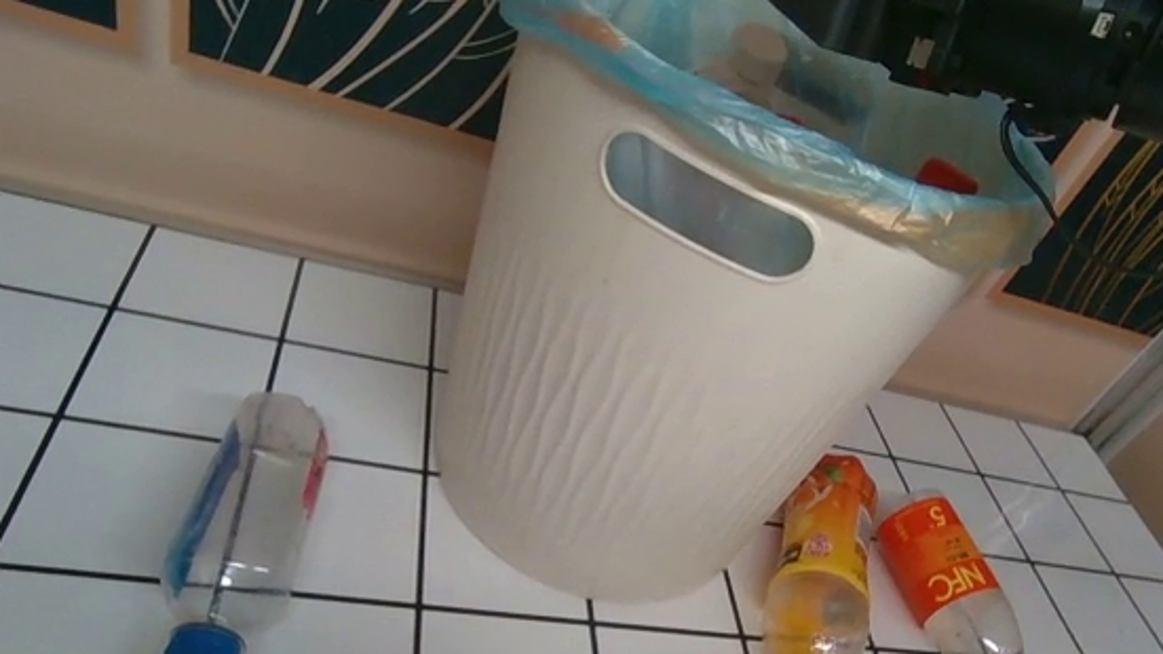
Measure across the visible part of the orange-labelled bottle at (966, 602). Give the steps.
Real size: about 5.7 cm
Edge pixels: (921, 625), (999, 587)
Apparent size = sqrt((999 - 921)^2 + (625 - 587)^2) = 87 px
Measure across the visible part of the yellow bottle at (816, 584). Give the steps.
Real size: about 5.8 cm
Edge pixels: (770, 583), (867, 587)
Apparent size = sqrt((867 - 770)^2 + (587 - 583)^2) = 97 px
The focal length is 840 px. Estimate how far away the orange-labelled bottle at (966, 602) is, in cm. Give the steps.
Distance = focal length * real size / apparent size = 840 * 5.7 / 87 = 55.0 cm
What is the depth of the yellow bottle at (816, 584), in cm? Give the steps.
Distance = focal length * real size / apparent size = 840 * 5.8 / 97 = 50.2 cm
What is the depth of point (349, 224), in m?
0.656
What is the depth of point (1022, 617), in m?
0.640
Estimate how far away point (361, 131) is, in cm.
60.6
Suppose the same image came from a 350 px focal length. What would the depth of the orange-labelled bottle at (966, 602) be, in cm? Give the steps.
Distance = focal length * real size / apparent size = 350 * 5.7 / 87 = 22.9 cm
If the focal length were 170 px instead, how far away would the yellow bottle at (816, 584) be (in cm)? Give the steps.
Distance = focal length * real size / apparent size = 170 * 5.8 / 97 = 10.2 cm
